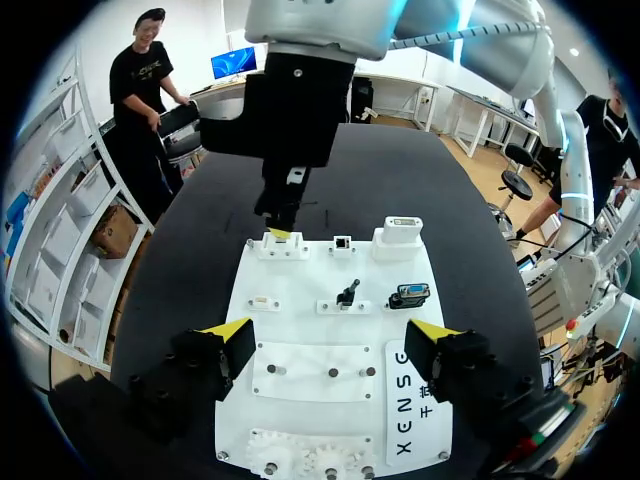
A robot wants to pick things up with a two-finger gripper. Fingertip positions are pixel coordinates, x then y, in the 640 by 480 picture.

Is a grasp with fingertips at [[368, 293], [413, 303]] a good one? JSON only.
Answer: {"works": false, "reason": "finger_hits_object"}

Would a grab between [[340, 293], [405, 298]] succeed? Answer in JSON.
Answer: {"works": false, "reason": "finger_hits_object"}

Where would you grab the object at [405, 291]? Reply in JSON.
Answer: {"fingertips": [[380, 283], [432, 318]]}

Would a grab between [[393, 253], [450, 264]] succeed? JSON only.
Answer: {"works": false, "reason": "misses"}

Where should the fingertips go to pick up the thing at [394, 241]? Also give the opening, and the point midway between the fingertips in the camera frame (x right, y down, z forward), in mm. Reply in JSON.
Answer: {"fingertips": [[365, 235], [430, 243]], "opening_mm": 85, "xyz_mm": [86, -6, 252]}

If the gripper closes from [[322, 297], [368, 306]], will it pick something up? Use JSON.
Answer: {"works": true}

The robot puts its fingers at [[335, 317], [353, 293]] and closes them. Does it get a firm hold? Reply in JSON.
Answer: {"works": false, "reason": "finger_hits_object"}

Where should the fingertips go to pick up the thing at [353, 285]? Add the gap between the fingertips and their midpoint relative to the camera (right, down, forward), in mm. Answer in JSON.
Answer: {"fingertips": [[330, 292], [363, 302]], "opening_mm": 39, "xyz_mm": [19, 58, 228]}

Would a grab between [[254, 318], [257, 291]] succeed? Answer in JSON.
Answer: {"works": true}

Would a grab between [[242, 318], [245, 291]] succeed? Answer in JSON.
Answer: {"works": false, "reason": "slips"}

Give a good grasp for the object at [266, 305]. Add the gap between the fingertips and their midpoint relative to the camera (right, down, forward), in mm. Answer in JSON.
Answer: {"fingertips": [[258, 290], [262, 319]], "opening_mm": 38, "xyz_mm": [-80, 69, 228]}

